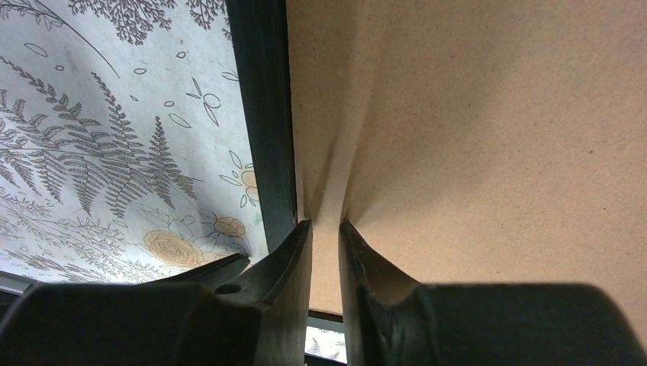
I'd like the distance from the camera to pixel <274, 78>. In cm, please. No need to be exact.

About 11 centimetres

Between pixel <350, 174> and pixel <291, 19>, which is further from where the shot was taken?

Pixel <350, 174>

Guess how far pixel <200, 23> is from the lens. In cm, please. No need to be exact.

About 11 centimetres

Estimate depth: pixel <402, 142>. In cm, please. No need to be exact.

About 12 centimetres

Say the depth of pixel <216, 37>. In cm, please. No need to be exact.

About 11 centimetres

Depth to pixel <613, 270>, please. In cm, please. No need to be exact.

About 14 centimetres

